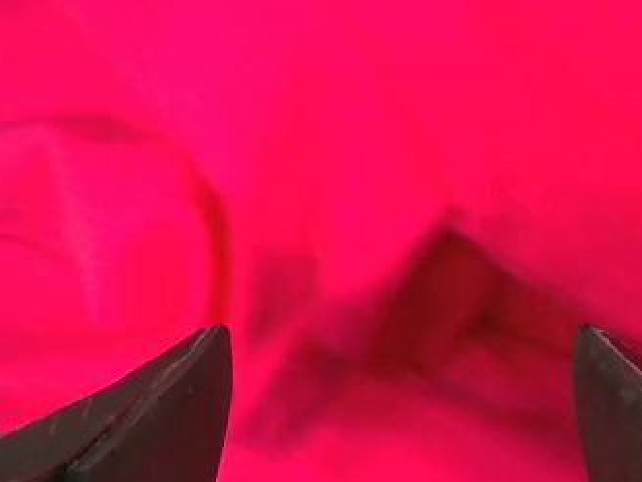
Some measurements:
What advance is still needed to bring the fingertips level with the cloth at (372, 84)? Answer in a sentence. Along where the gripper points, the separation between its tips and the cloth at (372, 84) is 0.048 m.
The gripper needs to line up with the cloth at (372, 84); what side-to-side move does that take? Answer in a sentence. In the left-right direction, the cloth at (372, 84) is displaced from the claw by 0.006 m to the left.
